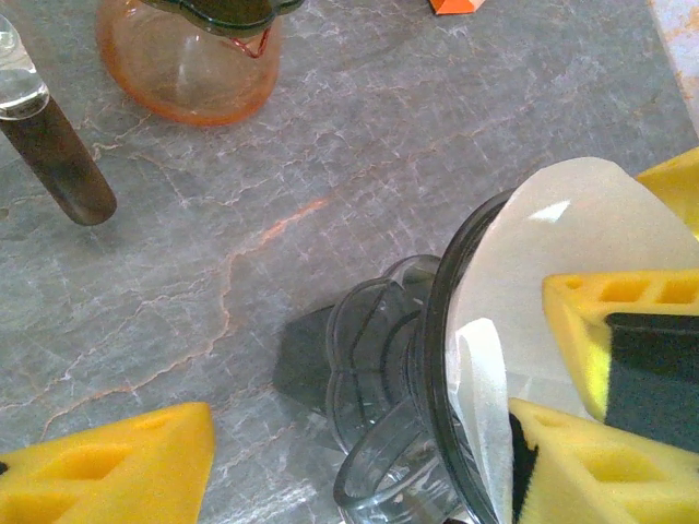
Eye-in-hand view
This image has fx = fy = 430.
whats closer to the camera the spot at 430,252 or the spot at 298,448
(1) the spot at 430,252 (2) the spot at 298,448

(2) the spot at 298,448

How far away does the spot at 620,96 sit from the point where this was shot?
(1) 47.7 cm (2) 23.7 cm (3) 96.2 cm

(1) 47.7 cm

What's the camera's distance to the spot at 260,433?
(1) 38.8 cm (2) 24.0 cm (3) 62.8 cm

(2) 24.0 cm

